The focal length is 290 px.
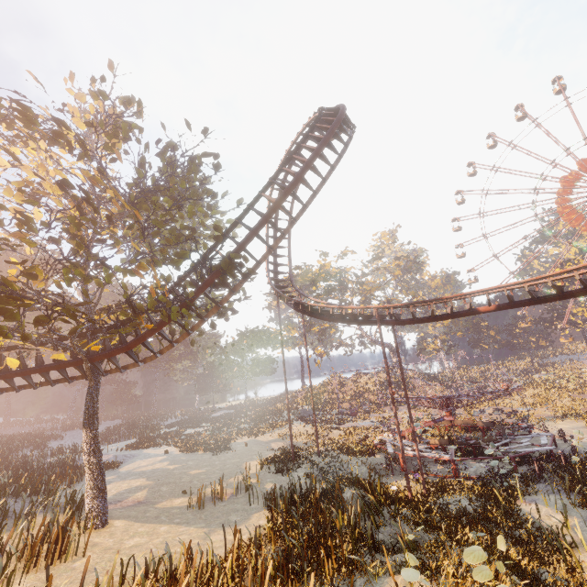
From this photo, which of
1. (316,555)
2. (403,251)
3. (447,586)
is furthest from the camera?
(403,251)

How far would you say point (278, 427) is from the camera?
1293 inches

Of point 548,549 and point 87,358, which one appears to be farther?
point 87,358

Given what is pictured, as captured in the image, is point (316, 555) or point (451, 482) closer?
point (316, 555)

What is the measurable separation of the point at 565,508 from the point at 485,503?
3.06 metres

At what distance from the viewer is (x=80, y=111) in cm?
1605

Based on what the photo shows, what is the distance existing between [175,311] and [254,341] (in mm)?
64929

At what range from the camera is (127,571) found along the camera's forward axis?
891 centimetres

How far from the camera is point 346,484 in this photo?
13.8 metres

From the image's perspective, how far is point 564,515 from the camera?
39.5ft

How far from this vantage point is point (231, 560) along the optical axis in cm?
870

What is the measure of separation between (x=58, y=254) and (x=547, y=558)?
73.7 m

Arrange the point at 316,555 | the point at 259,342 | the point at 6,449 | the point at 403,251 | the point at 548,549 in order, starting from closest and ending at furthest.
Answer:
1. the point at 316,555
2. the point at 548,549
3. the point at 6,449
4. the point at 403,251
5. the point at 259,342

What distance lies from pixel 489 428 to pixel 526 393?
26.6 metres

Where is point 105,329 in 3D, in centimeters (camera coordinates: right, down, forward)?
(-884, 170, 1377)

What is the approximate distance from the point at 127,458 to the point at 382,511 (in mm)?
24787

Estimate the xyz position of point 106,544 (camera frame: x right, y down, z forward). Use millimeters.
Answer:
(-6861, 9221, 10789)

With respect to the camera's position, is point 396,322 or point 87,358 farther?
point 396,322

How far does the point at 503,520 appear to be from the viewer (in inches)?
471

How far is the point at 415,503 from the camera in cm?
1144

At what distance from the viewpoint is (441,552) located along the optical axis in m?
7.93

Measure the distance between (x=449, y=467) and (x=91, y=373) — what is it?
20151 mm

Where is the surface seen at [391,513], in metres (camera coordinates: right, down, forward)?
(3.62, 8.13, 10.87)
